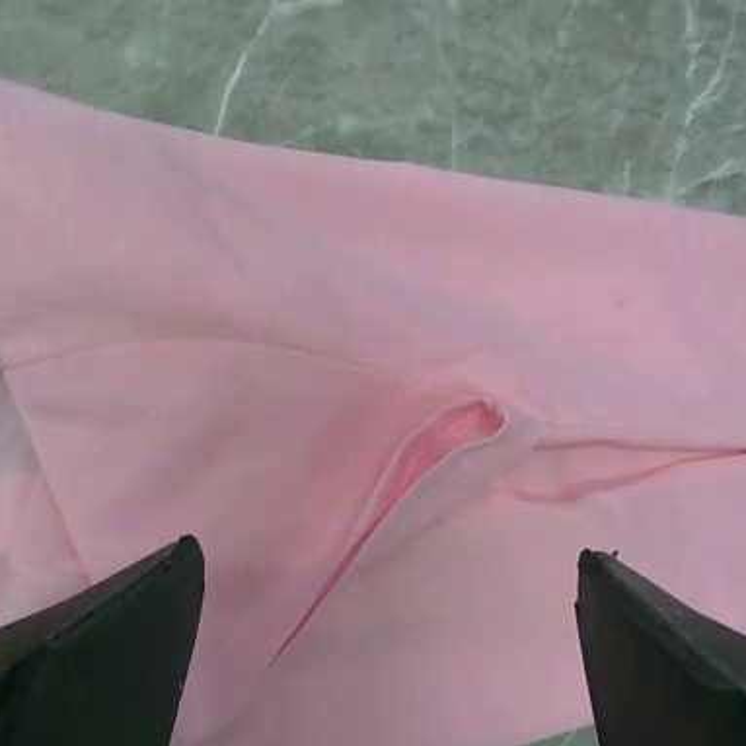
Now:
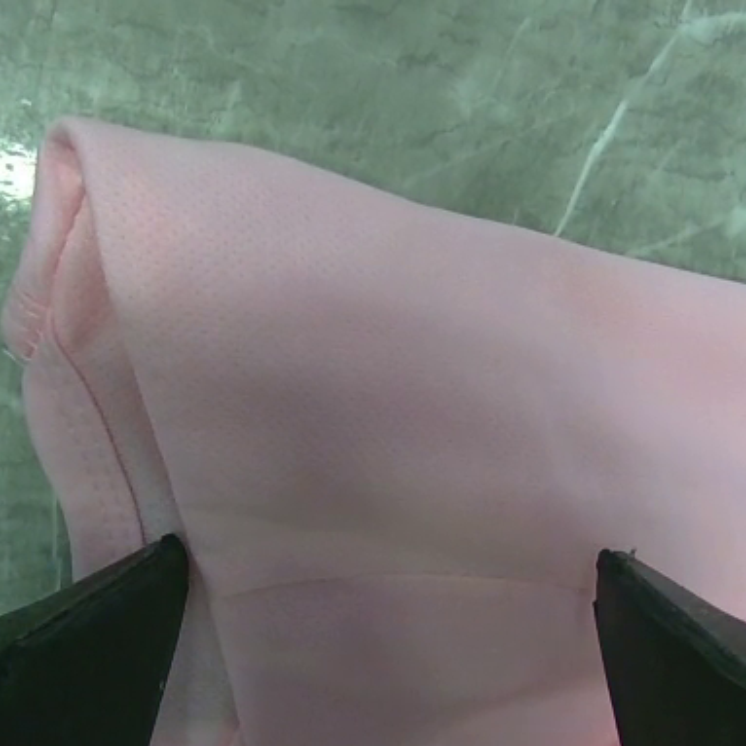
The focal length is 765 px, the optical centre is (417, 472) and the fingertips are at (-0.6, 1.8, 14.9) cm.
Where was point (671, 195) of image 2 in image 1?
[291, 109]
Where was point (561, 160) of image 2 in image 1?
[208, 91]
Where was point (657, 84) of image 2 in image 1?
[264, 43]
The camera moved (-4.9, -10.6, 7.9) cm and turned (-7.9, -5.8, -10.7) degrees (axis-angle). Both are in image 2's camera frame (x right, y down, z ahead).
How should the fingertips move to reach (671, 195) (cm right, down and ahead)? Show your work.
In image 1: (291, 109)
Lens distortion: small
With the camera's turn undone = (291, 109) rotated by (7.9, 5.8, 10.7) degrees = (447, -38)
Shift in y = -38 − 195 = -233 px
Pixels from centre = -38 − 472 = -510 px
Depth = (focal length × move down − pixels from centre × move ahead) / shift = (765 × (-10.6) − (-510) × 7.9) / (-233) = (-8109 − (-4029)) / (-233) = -4080 / (-233) = 17.5 cm
Right of the camera = (x − centre x) × depth / focal length = (671 − 417) × 17.5 / 765 = 5.8 cm
Down from the camera = (y − centre y) × depth / focal length = (195 − 472) × 17.5 / 765 = -6.3 cm
Offset = (right, down, depth) − fingertips = (5.8, -6.3, 17.5) − (-0.6, 1.8, 14.9) = (6.4, -8.1, 2.6) cm
Between the fingers? no
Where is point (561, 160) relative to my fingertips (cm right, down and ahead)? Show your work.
In image 1: (208, 91)
Lens distortion: small
With the camera's turn undone = (208, 91) rotated by (7.9, 5.8, 10.7) degrees = (363, -70)
Shift in y = -70 − 160 = -230 px
Pixels from centre = -70 − 472 = -542 px
Depth = (focal length × move down − pixels from centre × move ahead) / shift = (765 × (-10.6) − (-542) × 7.9) / (-230) = (-8109 − (-4281.8)) / (-230) = -3827.2 / (-230) = 16.6 cm
Right of the camera = (x − centre x) × depth / focal length = (561 − 417) × 16.6 / 765 = 3.1 cm
Down from the camera = (y − centre y) × depth / focal length = (160 − 472) × 16.6 / 765 = -6.8 cm
Offset = (right, down, depth) − fingertips = (3.1, -6.8, 16.6) − (-0.6, 1.8, 14.9) = (3.7, -8.6, 1.7) cm
Between the fingers? no
